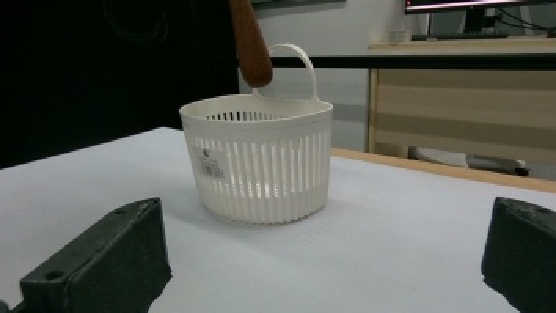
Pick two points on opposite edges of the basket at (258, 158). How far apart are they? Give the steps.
Physical size ≈ 13.4 cm
Edge pixels: (190, 154), (329, 122)
Apparent size = √((329 - 190)² + (154 - 122)²) = 143 px
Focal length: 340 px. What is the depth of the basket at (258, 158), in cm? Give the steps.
Depth = focal length × physical size / apparent size = 340 × 13.4 / 143 = 31.9 cm
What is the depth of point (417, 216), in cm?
32.8
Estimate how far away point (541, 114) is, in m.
1.183
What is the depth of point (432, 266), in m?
0.256
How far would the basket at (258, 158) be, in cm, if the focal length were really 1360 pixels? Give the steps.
Depth = focal length × physical size / apparent size = 1360 × 13.4 / 143 = 127.4 cm
